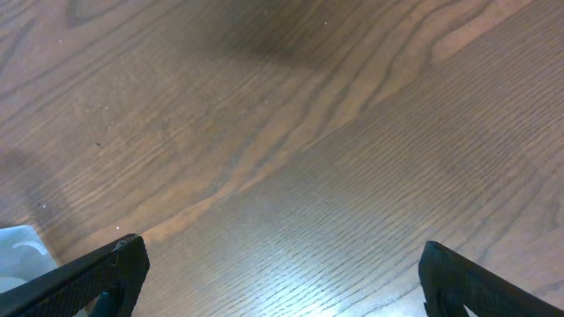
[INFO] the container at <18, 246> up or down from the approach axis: down
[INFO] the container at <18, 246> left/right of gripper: left
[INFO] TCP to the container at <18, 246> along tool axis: 16.7 cm
